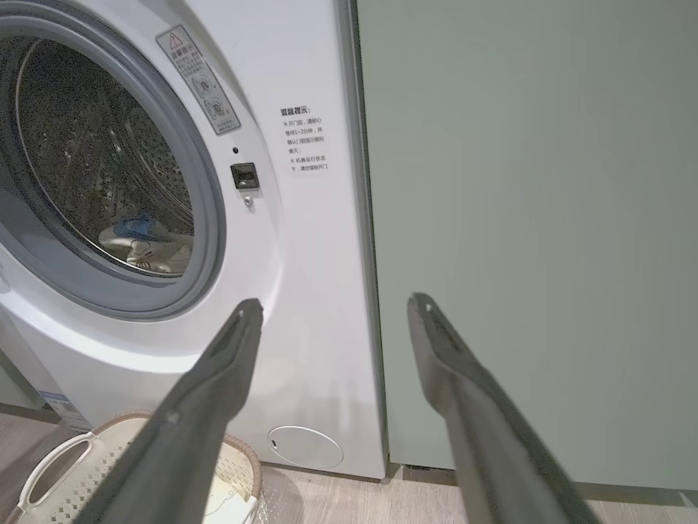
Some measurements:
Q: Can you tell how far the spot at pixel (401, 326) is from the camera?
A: 351 millimeters
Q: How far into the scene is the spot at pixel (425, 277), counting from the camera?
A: 316 millimeters
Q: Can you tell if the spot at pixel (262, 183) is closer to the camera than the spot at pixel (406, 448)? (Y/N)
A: Y
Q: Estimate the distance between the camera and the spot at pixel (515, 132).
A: 244 millimeters
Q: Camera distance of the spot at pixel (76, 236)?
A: 489 millimeters
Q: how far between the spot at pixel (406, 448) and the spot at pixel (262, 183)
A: 376 millimeters
